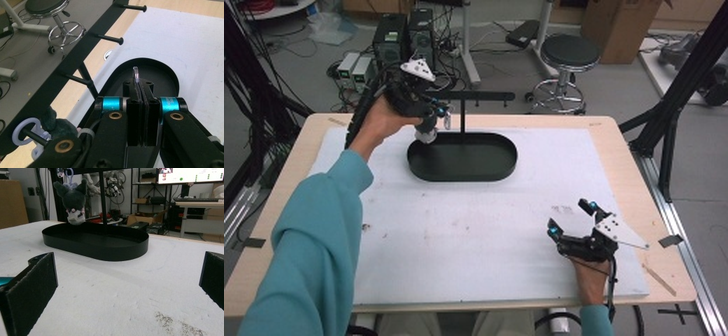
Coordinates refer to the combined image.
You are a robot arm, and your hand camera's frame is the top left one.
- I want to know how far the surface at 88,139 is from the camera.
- 0.063 m
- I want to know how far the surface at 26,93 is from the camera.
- 1.249 m
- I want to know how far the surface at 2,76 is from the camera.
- 1.385 m
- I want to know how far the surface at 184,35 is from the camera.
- 0.413 m
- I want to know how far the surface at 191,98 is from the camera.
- 0.312 m
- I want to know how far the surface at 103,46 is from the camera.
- 0.473 m
